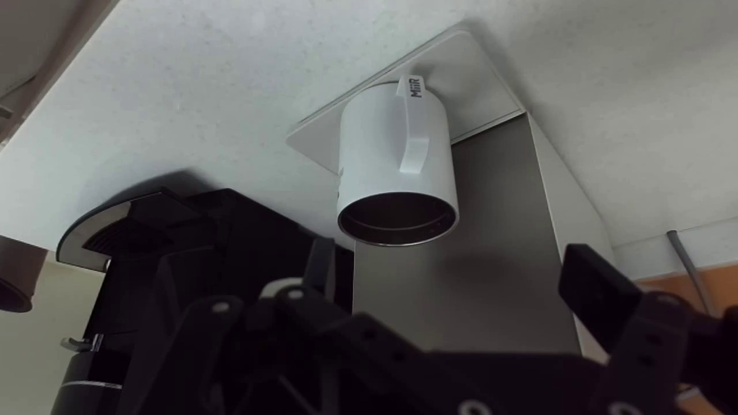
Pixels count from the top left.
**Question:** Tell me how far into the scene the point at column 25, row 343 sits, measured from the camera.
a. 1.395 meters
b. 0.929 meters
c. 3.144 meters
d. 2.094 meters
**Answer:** b.

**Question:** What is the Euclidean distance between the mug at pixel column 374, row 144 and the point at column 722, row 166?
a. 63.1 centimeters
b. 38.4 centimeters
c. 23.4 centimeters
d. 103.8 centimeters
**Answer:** b.

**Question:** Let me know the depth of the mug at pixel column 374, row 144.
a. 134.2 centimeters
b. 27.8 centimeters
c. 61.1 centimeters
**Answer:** b.

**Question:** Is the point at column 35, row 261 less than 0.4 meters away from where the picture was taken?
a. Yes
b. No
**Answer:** b.

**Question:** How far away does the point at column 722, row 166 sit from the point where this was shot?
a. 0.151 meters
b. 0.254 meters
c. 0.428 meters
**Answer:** c.

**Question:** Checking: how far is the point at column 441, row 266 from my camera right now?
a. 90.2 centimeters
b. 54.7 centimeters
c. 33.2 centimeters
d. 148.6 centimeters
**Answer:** c.

